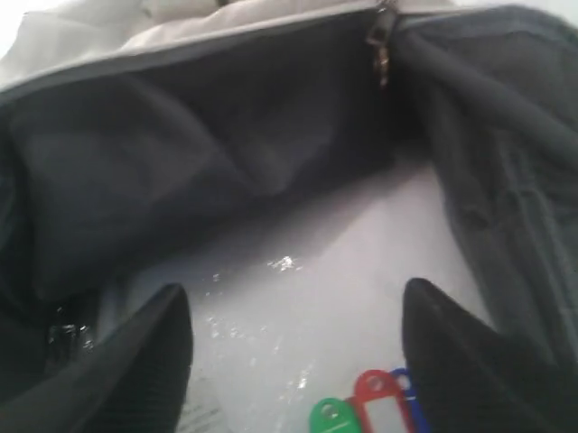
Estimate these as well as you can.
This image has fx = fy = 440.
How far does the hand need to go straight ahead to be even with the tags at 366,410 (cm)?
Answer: About 6.0 centimeters.
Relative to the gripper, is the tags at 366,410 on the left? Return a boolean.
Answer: False
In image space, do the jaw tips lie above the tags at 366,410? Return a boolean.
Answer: True.
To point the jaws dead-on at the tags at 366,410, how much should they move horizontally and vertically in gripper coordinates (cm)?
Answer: 3.5 centimeters to the right / 9.2 centimeters down.
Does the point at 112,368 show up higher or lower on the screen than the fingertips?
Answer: Lower.
